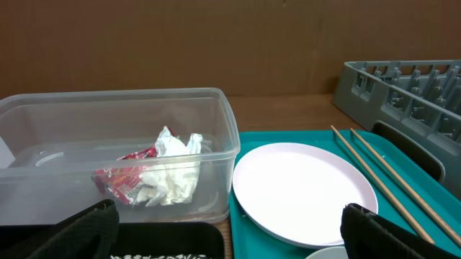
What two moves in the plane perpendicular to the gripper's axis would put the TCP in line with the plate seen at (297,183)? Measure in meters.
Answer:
Right 0.095 m and down 0.144 m
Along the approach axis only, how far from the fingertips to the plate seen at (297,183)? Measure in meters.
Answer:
About 0.196 m
